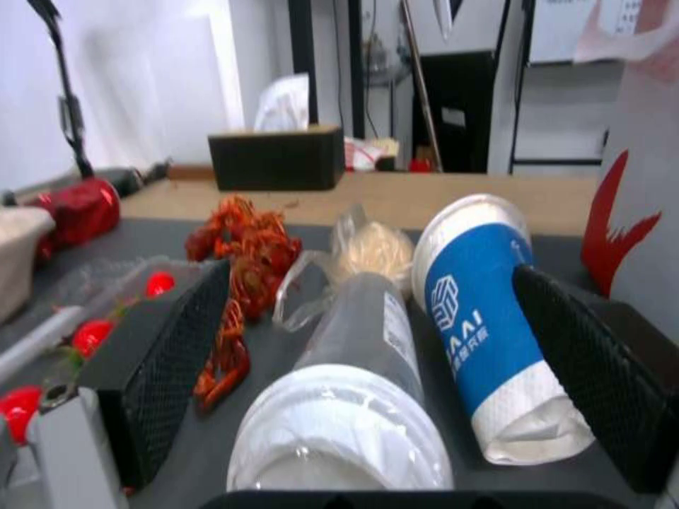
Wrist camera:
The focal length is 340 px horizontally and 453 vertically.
Compute the depth of the lid at [339, 431] in camera coordinates. I need it in m. Round it.

0.11

I need to know which is nearer the camera, the spot at pixel [549, 262] or the spot at pixel [531, 101].

spot at pixel [549, 262]

camera distance: the spot at pixel [450, 88] less than the spot at pixel [302, 435]?

no

Find the distance between the lid at [339, 431] and the spot at pixel [531, 101]. I need it in m. Round it.

2.73

Tell me the distance from the viewpoint to the spot at pixel [351, 87]. I need it in m. Round it.

1.23

